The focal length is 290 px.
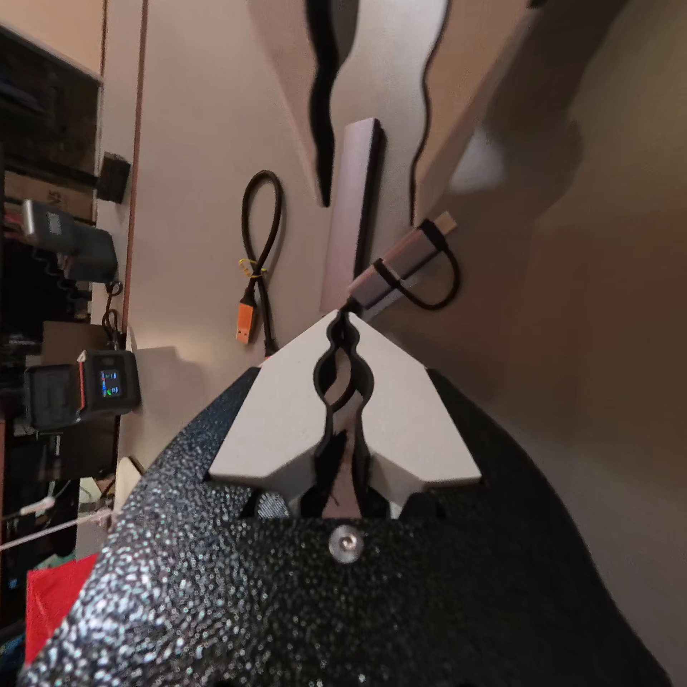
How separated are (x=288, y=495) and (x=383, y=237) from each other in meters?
0.13

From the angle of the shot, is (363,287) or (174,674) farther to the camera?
(363,287)

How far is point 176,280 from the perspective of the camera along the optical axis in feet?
1.00

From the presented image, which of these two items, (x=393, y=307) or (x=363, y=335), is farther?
(x=393, y=307)

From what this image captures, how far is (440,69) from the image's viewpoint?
80mm

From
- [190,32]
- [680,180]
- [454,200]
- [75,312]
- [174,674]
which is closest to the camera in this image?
[174,674]

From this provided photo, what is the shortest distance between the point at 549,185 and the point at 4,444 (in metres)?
1.90

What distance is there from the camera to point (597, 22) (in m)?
0.10

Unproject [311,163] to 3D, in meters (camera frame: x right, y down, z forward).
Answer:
(-0.012, -0.070, 0.112)

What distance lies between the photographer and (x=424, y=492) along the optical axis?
0.06 m

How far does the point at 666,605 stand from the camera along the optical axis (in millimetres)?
92

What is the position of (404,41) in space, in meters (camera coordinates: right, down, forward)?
(0.032, -0.156, 0.149)

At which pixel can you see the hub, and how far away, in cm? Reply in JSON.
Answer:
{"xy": [353, 208], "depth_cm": 16.0}

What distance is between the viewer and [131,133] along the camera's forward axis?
0.39m

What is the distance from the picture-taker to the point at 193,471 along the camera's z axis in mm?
65

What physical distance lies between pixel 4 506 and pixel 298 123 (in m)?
2.03

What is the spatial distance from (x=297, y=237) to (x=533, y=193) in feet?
0.44

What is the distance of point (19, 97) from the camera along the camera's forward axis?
8.255ft
